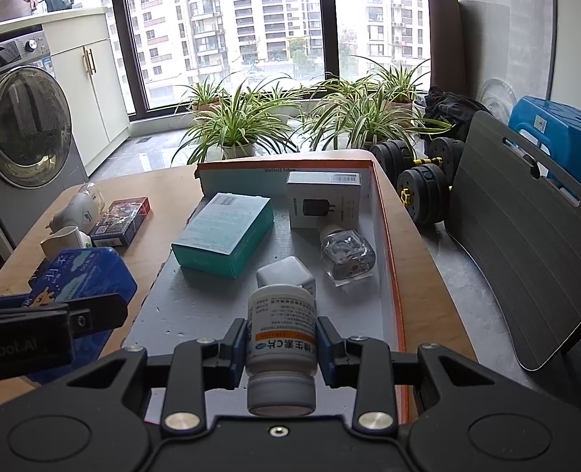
What's the depth of the surface at (233, 347) in this frame (inches)? A rough figure will do. Write numbers in words. -> Four inches
Find the distance between the surface at (282, 395) and the camera. (in inches) A rough figure will do. Write numbers in words. -> Four inches
Is the surface at (433, 327) nearer than 4.5 inches to the camera or not? True or false? -> False
The surface at (233, 347) to the surface at (282, 395), how far (inches)? A rough figure will do. Write numbers in words. -> One inch
From the camera, how far is the surface at (222, 298) (inches)? A rough figure will do. Write numbers in words. -> Twelve inches
I want to know how far the surface at (407, 66) is from the surface at (433, 327). (in inches) A rough figure will do. Write numbers in words. -> Seventy-six inches
What's the z-distance of the surface at (407, 66) from the camera (inches)? A rough figure will do. Write numbers in words. -> Sixty-seven inches
Measured from the camera, is the surface at (104, 71) farther than the surface at (199, 72)? True or false? -> False
